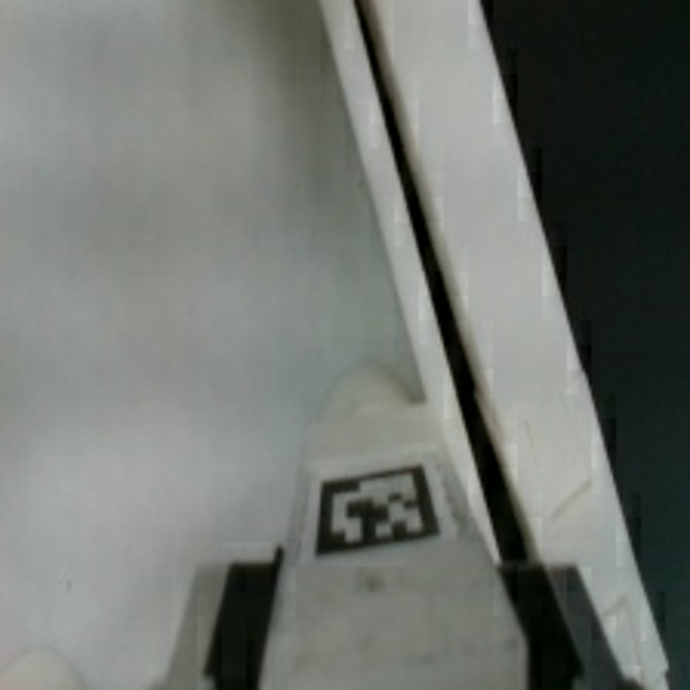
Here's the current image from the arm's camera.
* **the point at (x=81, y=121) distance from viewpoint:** 13.6 cm
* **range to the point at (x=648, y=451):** 14.5 cm
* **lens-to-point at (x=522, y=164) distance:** 11.0 cm
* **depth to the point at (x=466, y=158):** 11.0 cm
